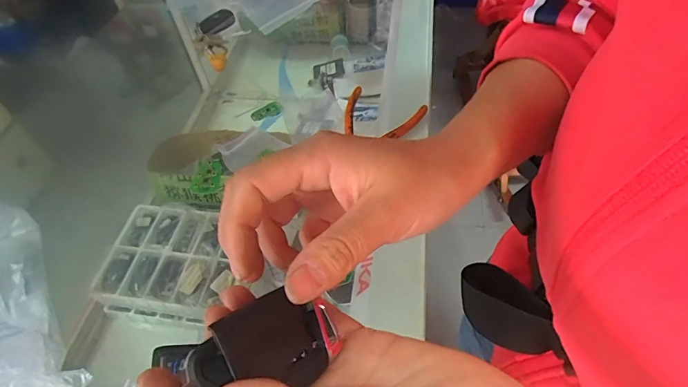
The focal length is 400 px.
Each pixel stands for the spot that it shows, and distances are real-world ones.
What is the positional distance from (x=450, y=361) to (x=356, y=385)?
3.9cm

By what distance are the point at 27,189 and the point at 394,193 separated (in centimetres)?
143.4

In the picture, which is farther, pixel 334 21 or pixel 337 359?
pixel 334 21

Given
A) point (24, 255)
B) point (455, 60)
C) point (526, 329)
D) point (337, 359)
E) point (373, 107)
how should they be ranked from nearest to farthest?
point (337, 359)
point (526, 329)
point (24, 255)
point (373, 107)
point (455, 60)

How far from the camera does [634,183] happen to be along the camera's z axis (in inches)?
5.22

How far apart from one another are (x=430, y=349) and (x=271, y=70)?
3.080 feet

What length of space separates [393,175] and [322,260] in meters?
0.05

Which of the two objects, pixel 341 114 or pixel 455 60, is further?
pixel 455 60

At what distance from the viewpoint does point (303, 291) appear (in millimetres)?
154

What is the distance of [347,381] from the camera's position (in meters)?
0.16

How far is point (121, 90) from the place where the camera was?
1488 mm

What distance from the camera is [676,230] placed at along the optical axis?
121 mm

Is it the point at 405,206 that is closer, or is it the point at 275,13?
the point at 405,206

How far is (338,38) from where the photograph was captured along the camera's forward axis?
1.02 meters

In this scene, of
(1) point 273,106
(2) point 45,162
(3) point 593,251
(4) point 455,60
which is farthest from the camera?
(4) point 455,60

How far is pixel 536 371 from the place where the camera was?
0.29 meters

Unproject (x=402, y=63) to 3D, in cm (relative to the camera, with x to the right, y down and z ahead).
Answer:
(8.3, -18.5, 57.2)

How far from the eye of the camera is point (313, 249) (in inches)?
6.28

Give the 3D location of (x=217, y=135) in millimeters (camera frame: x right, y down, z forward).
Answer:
(-246, -113, 782)

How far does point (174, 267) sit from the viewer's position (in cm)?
62.5

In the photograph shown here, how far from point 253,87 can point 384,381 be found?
0.90 metres

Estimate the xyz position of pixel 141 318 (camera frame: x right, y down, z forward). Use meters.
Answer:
(-0.319, 0.196, 0.634)

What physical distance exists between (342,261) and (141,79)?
1.53 metres
